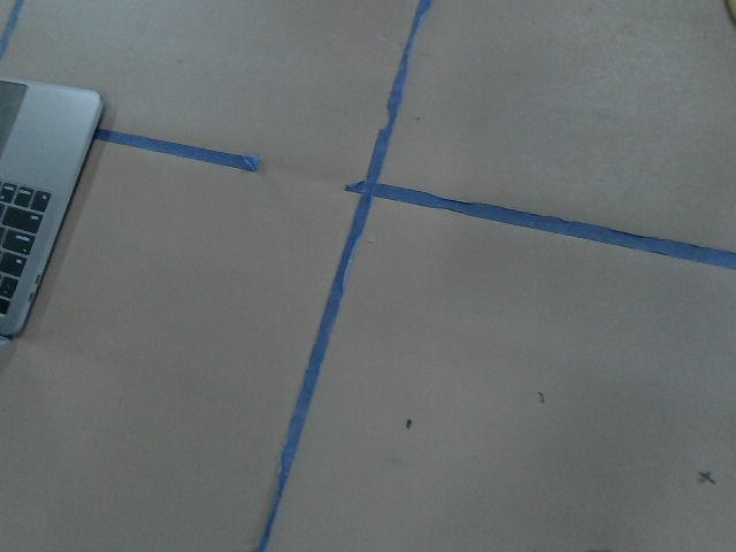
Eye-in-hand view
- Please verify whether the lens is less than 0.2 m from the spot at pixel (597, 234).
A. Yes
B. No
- B.
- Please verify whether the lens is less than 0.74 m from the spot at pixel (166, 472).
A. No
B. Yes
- B.
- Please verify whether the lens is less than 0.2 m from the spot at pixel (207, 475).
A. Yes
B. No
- B.
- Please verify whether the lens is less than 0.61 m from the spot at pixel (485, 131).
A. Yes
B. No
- A.
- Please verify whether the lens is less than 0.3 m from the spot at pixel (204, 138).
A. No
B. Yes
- A.
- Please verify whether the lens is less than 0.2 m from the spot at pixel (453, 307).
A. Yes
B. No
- B.
